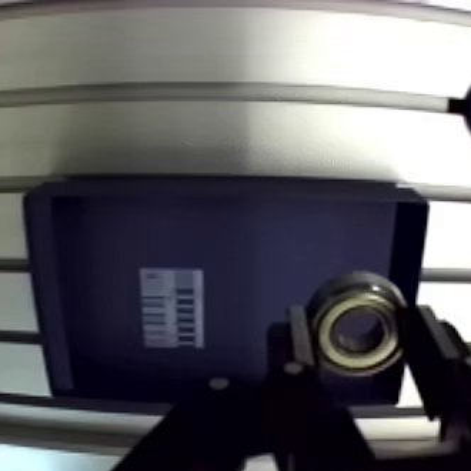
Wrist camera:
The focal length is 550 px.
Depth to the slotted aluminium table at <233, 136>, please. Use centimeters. 28.4cm
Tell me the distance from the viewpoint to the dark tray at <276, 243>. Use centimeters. 30.0cm
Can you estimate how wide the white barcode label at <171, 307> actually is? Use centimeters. 3.6cm
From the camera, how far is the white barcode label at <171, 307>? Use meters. 0.313m
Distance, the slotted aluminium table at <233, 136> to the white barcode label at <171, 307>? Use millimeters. 104mm
